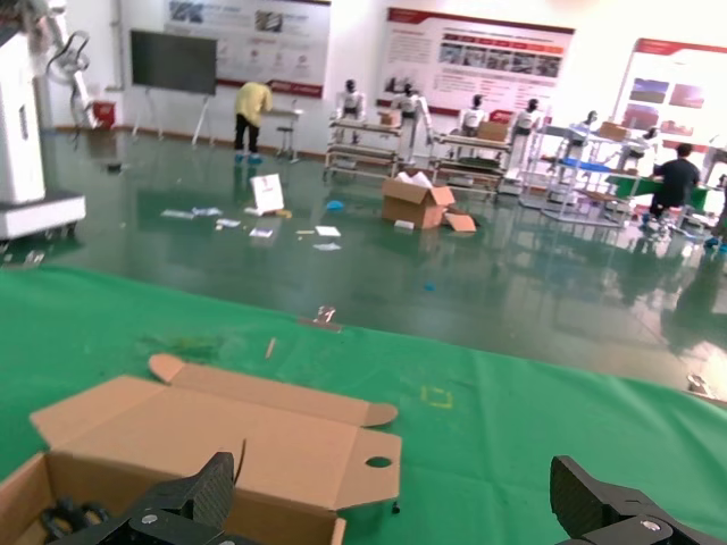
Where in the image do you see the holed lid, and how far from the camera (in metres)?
(228, 436), 0.428 metres

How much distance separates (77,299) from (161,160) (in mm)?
5540

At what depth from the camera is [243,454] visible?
1.301ft

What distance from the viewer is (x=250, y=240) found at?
3.447 m

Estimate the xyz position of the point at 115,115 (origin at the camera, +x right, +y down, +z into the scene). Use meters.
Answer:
(-3.563, -2.278, 6.266)

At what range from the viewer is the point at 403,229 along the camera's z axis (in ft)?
14.333

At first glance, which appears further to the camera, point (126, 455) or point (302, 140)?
point (302, 140)

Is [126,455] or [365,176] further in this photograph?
[365,176]

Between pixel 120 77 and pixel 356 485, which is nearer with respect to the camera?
pixel 356 485

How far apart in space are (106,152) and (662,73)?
7.095 metres

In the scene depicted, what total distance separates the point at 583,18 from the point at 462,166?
2.344 m

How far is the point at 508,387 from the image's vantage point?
620 millimetres

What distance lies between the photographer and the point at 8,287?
0.695 m

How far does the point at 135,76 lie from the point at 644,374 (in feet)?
21.833

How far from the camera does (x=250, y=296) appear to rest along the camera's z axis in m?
2.524

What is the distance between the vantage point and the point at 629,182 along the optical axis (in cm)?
547.2

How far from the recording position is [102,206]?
3676mm

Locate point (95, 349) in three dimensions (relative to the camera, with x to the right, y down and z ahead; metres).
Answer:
(-0.350, 0.096, 0.572)
